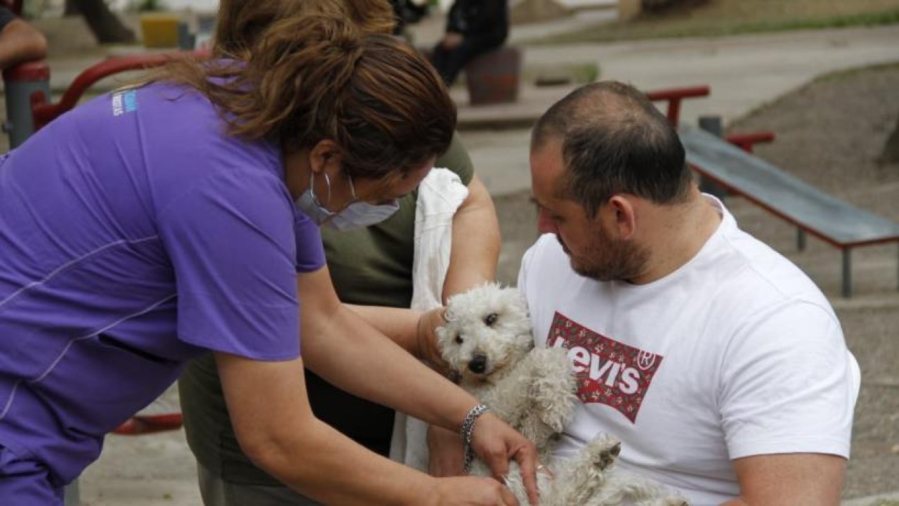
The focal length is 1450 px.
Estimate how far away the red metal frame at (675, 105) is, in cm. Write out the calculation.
Endpoints: (670, 123), (708, 85)
Actual span ≈ 30.4 cm
Span in the image = √((708 - 670)² + (123 - 85)²) = 54 px
Depth = focal length · actual span / span in the image = 1450 · 30.4 / 54 = 816.3 cm
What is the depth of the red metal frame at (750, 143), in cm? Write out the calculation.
Endpoints: (727, 141), (775, 137)
Actual span ≈ 30.8 cm
Span in the image = √((775 - 727)² + (141 - 137)²) = 48 px
Depth = focal length · actual span / span in the image = 1450 · 30.8 / 48 = 930.4 cm
